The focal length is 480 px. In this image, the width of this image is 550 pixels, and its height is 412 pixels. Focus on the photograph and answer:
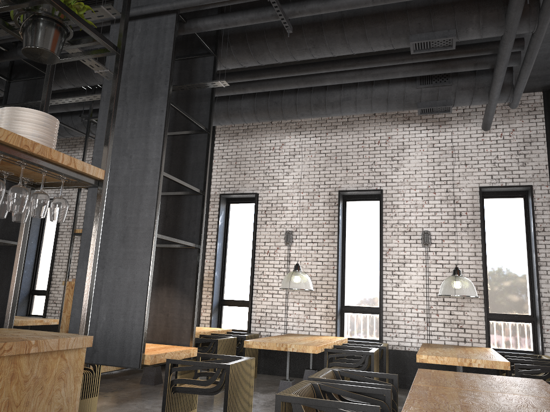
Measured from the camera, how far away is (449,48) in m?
5.48

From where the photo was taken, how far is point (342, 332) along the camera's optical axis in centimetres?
853

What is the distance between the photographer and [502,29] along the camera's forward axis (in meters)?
5.17

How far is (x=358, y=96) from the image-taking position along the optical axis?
7382 millimetres

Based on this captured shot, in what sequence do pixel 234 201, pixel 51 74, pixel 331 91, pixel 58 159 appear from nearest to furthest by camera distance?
pixel 58 159
pixel 51 74
pixel 331 91
pixel 234 201

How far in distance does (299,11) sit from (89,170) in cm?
301

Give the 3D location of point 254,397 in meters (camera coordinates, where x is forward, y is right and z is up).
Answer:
(6.44, -0.27, -2.73)

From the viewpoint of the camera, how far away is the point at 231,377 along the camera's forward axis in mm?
4210

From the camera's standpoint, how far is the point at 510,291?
786 cm

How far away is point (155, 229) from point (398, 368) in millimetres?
5219

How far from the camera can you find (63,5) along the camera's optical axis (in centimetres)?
272

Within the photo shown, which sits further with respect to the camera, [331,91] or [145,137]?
[331,91]

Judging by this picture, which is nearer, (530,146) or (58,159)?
(58,159)

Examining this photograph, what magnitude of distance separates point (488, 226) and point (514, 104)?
222cm

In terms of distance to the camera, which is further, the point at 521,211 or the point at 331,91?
the point at 521,211

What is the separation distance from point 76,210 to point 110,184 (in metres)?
2.84

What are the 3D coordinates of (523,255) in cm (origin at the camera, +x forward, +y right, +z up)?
(791, 414, -99)

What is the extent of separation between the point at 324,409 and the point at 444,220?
234 inches

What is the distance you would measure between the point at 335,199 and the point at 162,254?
4.12 metres

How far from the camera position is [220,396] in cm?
643

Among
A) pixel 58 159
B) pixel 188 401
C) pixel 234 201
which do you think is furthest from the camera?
pixel 234 201

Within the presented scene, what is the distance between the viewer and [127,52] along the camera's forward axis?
514 centimetres

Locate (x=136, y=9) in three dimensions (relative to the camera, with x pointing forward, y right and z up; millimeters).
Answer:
(5018, -1463, 1972)
